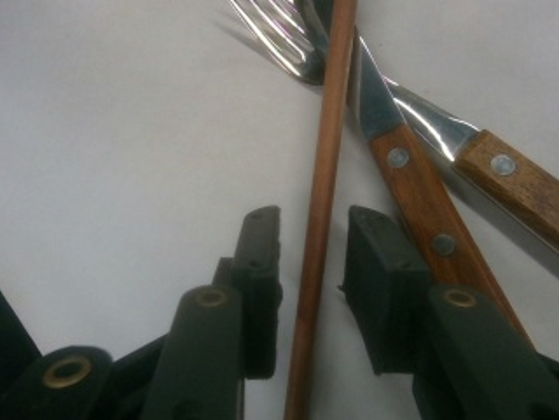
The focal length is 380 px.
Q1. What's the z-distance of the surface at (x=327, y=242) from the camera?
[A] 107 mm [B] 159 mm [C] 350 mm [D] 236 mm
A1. [A]

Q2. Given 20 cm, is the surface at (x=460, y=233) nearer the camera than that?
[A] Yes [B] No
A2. [A]

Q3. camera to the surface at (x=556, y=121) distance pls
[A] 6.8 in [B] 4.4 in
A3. [B]

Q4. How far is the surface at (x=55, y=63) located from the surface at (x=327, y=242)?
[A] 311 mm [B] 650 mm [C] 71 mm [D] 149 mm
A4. [D]

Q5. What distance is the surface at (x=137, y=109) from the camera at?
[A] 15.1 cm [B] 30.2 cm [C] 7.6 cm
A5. [A]

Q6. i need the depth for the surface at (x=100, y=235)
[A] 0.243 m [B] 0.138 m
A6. [B]

